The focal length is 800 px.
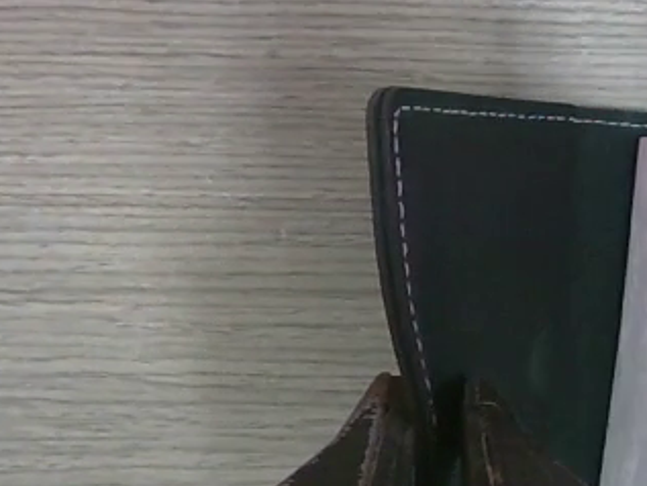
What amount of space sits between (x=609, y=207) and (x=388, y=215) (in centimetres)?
4.7

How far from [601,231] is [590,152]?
0.054 ft

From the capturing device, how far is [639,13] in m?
0.159

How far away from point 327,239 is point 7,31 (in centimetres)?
7.5

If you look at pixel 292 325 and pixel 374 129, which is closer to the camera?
pixel 374 129

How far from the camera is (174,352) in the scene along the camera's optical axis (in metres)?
0.180

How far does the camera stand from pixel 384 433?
111 millimetres

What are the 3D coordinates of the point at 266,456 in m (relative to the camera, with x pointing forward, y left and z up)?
(0.182, 0.013, -0.048)

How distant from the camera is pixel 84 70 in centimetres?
17.4

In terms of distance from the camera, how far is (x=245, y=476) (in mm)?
183

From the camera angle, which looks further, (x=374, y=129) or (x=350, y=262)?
(x=350, y=262)

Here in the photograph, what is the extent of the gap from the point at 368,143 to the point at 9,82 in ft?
0.246

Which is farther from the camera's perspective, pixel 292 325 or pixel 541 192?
pixel 292 325

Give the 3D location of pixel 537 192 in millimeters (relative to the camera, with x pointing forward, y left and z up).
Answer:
(156, -42, 10)

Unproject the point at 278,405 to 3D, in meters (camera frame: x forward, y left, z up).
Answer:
(0.180, 0.010, -0.036)

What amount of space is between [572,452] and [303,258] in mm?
72

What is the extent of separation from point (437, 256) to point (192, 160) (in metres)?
0.056

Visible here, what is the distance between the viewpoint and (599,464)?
168 mm

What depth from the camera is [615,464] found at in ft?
0.539

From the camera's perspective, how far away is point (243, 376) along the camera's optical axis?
17.9 centimetres

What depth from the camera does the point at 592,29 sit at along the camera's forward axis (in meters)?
0.160
